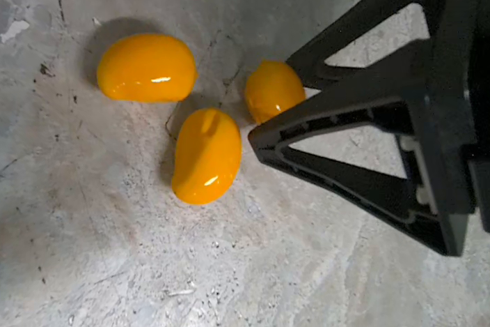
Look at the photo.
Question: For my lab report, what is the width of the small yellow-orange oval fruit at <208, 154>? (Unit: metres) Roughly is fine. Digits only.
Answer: 0.03

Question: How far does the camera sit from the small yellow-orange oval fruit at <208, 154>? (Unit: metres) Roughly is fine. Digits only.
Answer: 0.19

